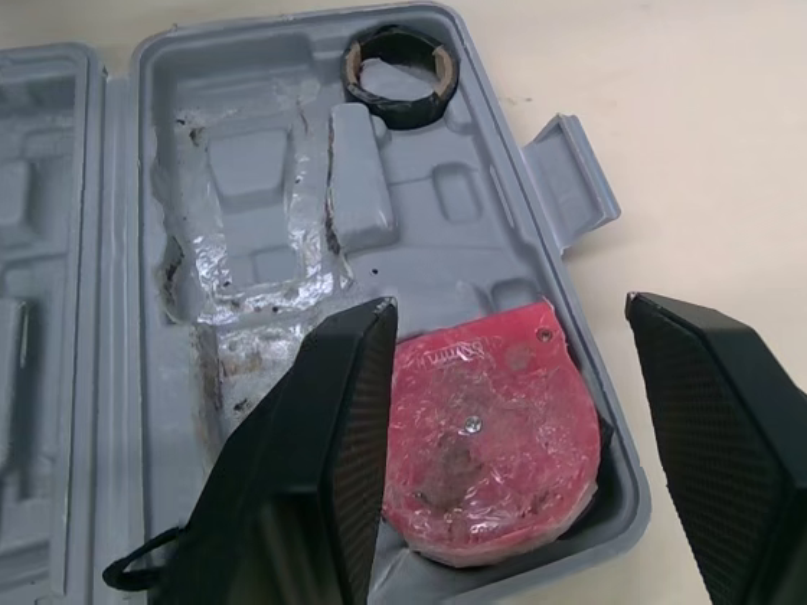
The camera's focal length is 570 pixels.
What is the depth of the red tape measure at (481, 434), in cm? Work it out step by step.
Actual size ≈ 5.7 cm
Opposite edges: (451, 329), (515, 553)
Size in the image = √((515 − 451)² + (553 − 329)²) = 233 px
Depth = focal length × actual size ÷ size in the image = 570 × 5.7 ÷ 233 = 13.9 cm
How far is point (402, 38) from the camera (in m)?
0.214
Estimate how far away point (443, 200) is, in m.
0.187
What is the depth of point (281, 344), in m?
0.161
